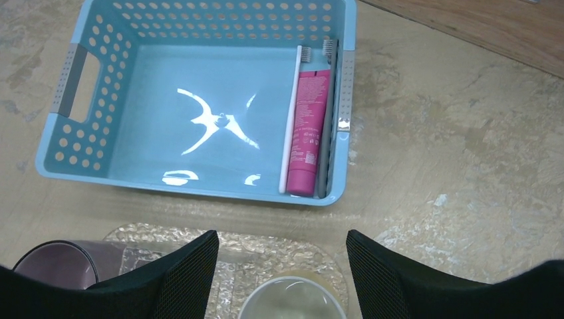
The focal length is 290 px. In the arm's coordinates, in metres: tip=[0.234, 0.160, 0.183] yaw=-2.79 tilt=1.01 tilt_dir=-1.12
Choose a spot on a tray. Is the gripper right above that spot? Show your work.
Tray: pixel (266, 249)
Going straight down, the gripper lands at: (308, 238)
Gap right in the picture ≈ -0.047 m
Gap up in the picture ≈ -0.011 m
Picture right, in the arm's axes = (cos(yaw), sin(yaw)) = (cos(-2.79), sin(-2.79)) = (-0.939, -0.344)
Picture up, in the arm's axes = (-sin(yaw), cos(yaw)) = (0.344, -0.939)
Move = gap right × picture right + gap up × picture up = -0.047 × (-0.939, -0.344) + (-0.011) × (0.344, -0.939) = (0.040, 0.026) m
New position = tip + move = (0.234, 0.160) + (0.040, 0.026) = (0.274, 0.186) m
Length of the move = √(0.040² + 0.026²) = 0.048 m
Lined up (within 0.02 m)? 0.048 ≥ 0.02, so no
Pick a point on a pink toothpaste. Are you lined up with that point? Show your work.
Pink toothpaste: pixel (308, 126)
Going straight down, the gripper lands at: (308, 238)
Gap right in the picture ≈ 0.006 m
Gap up in the picture ≈ 0.117 m
Picture right, in the arm's axes = (cos(yaw), sin(yaw)) = (cos(-2.79), sin(-2.79)) = (-0.939, -0.344)
Picture up, in the arm's axes = (-sin(yaw), cos(yaw)) = (0.344, -0.939)
Move = gap right × picture right + gap up × picture up = 0.006 × (-0.939, -0.344) + 0.117 × (0.344, -0.939) = (0.035, -0.112) m
New position = tip + move = (0.234, 0.160) + (0.035, -0.112) = (0.269, 0.048) m
Length of the move = √(0.035² + (-0.112)²) = 0.117 m
Lined up (within 0.02 m)? 0.117 ≥ 0.02, so no
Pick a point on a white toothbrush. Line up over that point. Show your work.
White toothbrush: pixel (292, 119)
Going straight down, the gripper lands at: (308, 238)
Gap right in the picture ≈ -0.013 m
Gap up in the picture ≈ 0.131 m
Picture right, in the arm's axes = (cos(yaw), sin(yaw)) = (cos(-2.79), sin(-2.79)) = (-0.939, -0.344)
Picture up, in the arm's axes = (-sin(yaw), cos(yaw)) = (0.344, -0.939)
Move = gap right × picture right + gap up × picture up = -0.013 × (-0.939, -0.344) + 0.131 × (0.344, -0.939) = (0.057, -0.119) m
New position = tip + move = (0.234, 0.160) + (0.057, -0.119) = (0.291, 0.041) m
Length of the move = √(0.057² + (-0.119)²) = 0.132 m
Already lined up (within 0.02 m)? 0.132 ≥ 0.02, so no
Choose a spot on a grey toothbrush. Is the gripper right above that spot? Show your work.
Grey toothbrush: pixel (327, 119)
Going straight down, the gripper lands at: (308, 238)
Gap right in the picture ≈ 0.026 m
Gap up in the picture ≈ 0.124 m
Picture right, in the arm's axes = (cos(yaw), sin(yaw)) = (cos(-2.79), sin(-2.79)) = (-0.939, -0.344)
Picture up, in the arm's axes = (-sin(yaw), cos(yaw)) = (0.344, -0.939)
Move = gap right × picture right + gap up × picture up = 0.026 × (-0.939, -0.344) + 0.124 × (0.344, -0.939) = (0.018, -0.125) m
New position = tip + move = (0.234, 0.160) + (0.018, -0.125) = (0.252, 0.035) m
Length of the move = √(0.018² + (-0.125)²) = 0.126 m
Lined up (within 0.02 m)? 0.126 ≥ 0.02, so no
